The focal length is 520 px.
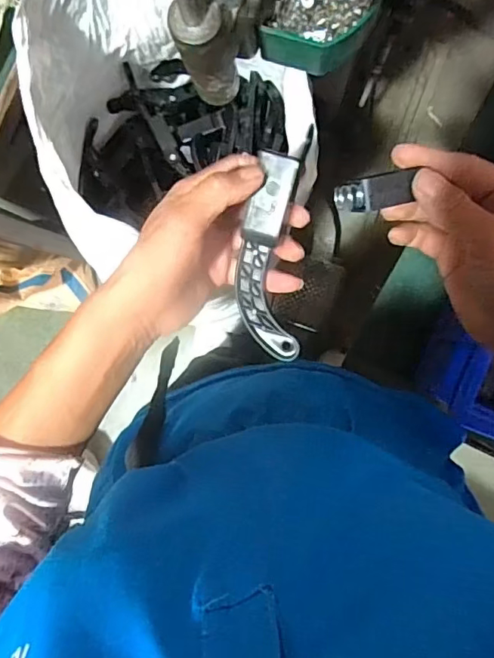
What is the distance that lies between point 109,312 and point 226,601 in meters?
0.18

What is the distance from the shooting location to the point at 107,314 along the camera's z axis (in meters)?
0.31

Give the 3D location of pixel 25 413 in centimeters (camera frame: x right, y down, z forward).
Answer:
(-13.0, 5.0, 30.5)

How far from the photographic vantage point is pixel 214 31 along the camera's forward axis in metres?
0.35

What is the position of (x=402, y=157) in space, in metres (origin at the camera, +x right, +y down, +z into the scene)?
(0.096, -0.106, 0.324)

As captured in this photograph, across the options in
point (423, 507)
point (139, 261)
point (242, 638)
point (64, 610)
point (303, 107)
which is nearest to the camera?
point (242, 638)

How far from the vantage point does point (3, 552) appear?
0.30 metres

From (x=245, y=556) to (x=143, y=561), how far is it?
42 mm

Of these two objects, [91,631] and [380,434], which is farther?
[380,434]

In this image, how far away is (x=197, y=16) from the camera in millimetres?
339

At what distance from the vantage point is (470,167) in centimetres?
31.1

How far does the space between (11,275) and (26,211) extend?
0.643ft

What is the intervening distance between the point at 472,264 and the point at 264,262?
0.13 m

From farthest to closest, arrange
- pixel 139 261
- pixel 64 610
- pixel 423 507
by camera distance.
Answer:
pixel 139 261
pixel 423 507
pixel 64 610

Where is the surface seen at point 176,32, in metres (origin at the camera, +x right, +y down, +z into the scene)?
(-0.047, -0.197, 0.348)

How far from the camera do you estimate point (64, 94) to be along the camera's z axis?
0.60 m

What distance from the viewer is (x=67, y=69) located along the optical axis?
0.59m

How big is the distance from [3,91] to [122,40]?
17.2cm

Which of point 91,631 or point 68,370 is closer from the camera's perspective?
point 91,631

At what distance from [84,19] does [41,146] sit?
169 mm

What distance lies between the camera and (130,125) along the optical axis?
2.477ft

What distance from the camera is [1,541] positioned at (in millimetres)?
297
